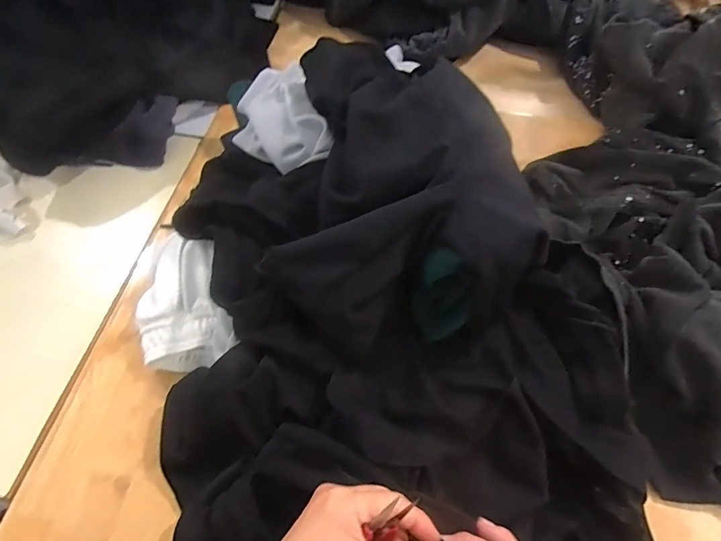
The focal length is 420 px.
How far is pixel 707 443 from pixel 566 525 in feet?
0.530

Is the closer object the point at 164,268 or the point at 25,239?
the point at 164,268

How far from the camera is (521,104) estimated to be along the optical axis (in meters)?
0.818

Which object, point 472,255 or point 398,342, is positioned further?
point 398,342

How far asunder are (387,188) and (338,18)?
679 mm

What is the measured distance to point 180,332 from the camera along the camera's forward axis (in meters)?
0.448

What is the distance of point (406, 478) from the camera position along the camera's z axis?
392 millimetres

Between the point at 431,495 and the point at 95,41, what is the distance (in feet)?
2.196

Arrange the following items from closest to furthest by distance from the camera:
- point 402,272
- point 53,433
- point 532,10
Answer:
point 402,272
point 53,433
point 532,10

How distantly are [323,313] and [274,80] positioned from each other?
33.1 cm

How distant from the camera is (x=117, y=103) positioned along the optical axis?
0.599 metres

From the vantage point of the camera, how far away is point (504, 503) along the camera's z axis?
1.246 feet

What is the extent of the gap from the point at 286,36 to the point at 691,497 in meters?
1.000

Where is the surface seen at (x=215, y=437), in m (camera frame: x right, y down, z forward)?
(-0.136, 0.156, 0.389)

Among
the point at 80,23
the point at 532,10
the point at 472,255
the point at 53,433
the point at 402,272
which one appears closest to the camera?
the point at 472,255

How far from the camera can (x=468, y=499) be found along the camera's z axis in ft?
1.253

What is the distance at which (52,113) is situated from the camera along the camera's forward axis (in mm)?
551

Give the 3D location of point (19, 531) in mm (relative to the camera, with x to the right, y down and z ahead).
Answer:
(-307, 236, 374)

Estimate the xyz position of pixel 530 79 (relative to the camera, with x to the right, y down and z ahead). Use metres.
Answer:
(0.351, -0.396, 0.860)

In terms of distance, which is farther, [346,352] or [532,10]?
[532,10]

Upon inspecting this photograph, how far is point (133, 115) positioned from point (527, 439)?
674mm

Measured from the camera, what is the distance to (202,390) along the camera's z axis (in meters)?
0.403

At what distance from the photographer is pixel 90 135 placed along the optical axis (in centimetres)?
60.0
